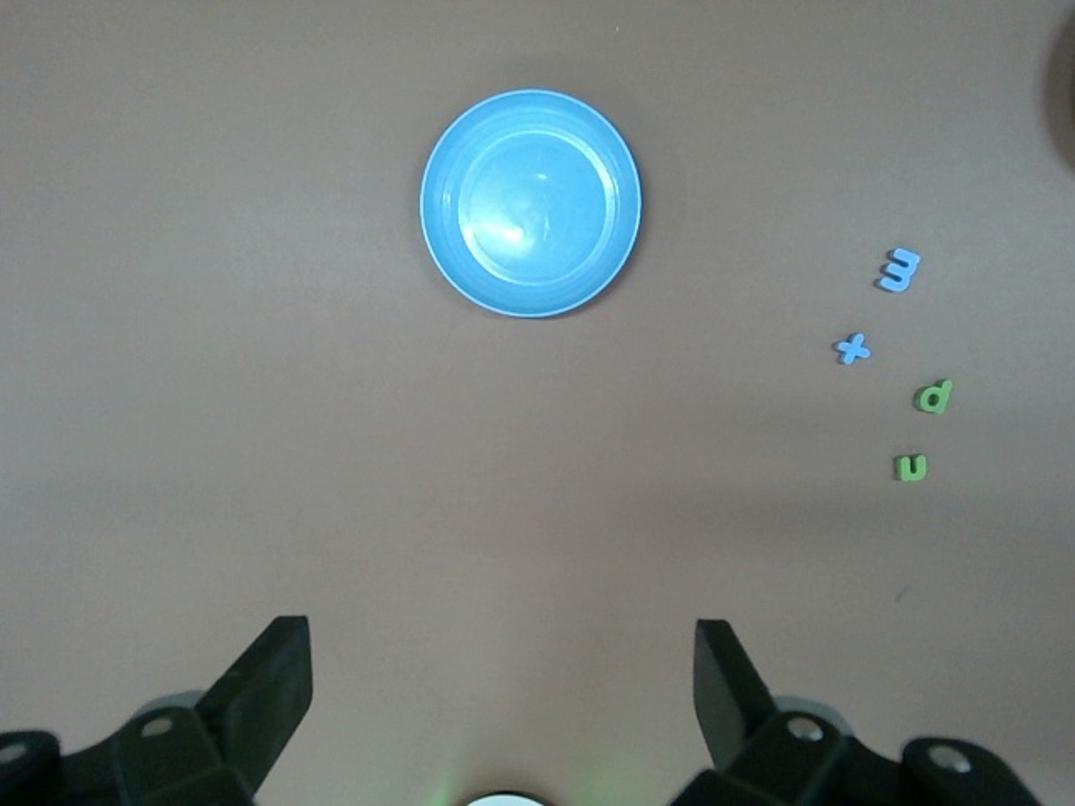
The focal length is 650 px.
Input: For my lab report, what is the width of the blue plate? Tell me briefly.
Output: Around 19.9 centimetres, I'd say.
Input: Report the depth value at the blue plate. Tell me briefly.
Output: Its depth is about 60.2 centimetres.
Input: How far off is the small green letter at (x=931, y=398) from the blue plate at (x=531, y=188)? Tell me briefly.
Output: That's roughly 42.2 centimetres.
